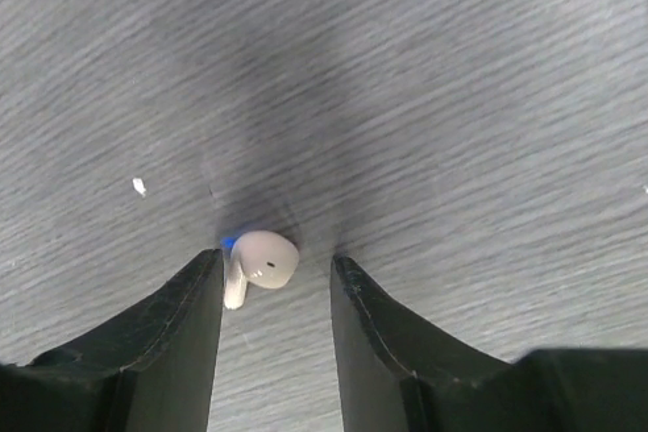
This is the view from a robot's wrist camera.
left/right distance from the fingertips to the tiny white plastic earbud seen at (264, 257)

left 0.3cm

